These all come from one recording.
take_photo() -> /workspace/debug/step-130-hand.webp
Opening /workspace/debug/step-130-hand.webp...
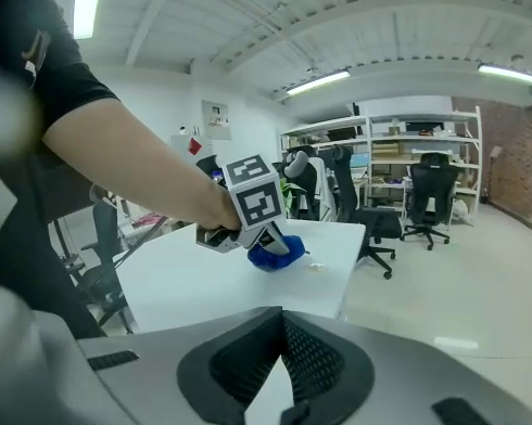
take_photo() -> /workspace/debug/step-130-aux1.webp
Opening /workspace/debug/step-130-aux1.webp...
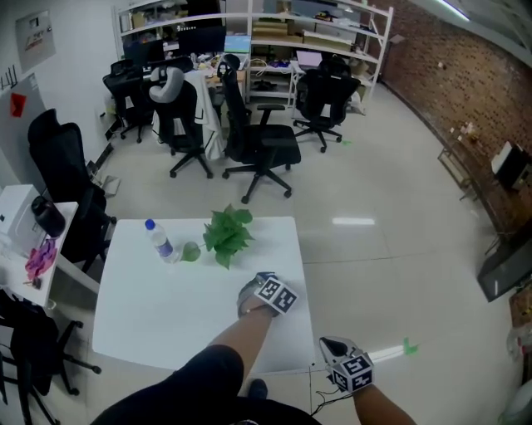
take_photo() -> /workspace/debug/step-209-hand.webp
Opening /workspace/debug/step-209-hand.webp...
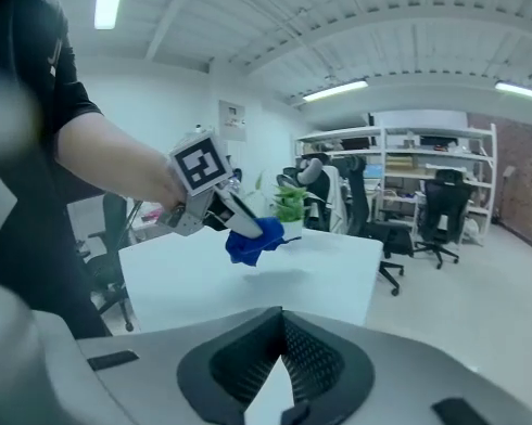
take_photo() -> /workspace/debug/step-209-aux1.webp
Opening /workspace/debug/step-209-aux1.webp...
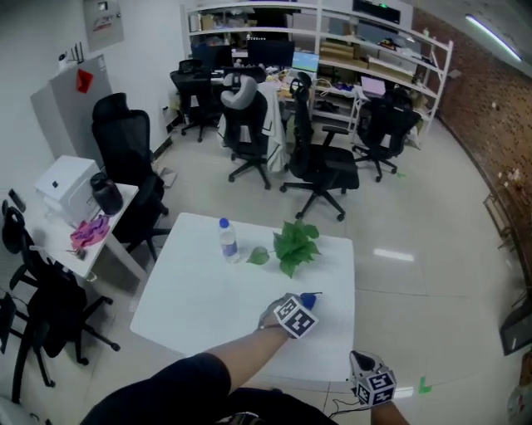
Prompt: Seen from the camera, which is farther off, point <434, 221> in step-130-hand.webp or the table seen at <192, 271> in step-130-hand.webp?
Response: Point <434, 221> in step-130-hand.webp.

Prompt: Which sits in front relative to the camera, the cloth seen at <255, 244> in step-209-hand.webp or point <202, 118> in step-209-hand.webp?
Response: The cloth seen at <255, 244> in step-209-hand.webp.

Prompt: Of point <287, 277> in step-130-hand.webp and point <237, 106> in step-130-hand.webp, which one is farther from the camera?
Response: Point <237, 106> in step-130-hand.webp.

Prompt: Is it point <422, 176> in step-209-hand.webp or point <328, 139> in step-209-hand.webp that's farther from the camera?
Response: Point <328, 139> in step-209-hand.webp.

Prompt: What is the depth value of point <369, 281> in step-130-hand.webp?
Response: 117.6 cm.

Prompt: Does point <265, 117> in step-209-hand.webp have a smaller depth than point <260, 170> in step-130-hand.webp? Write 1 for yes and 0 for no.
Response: 0

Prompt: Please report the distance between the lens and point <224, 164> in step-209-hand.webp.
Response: 21.3 cm.

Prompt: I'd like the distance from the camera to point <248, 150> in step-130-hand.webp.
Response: 293.6 cm.

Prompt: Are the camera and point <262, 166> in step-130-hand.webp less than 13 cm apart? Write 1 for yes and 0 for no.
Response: 0

